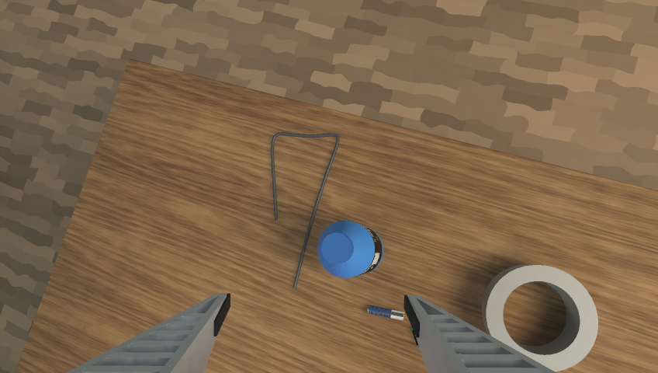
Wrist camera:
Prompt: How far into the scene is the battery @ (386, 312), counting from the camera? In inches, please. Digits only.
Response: 21.7

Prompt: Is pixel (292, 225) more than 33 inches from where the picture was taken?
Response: No.

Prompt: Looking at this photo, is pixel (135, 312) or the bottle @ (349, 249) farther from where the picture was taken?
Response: pixel (135, 312)

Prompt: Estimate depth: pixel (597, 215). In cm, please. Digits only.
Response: 52.6

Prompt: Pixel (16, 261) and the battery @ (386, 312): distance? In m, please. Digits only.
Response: 1.464

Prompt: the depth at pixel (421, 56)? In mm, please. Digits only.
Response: 1301

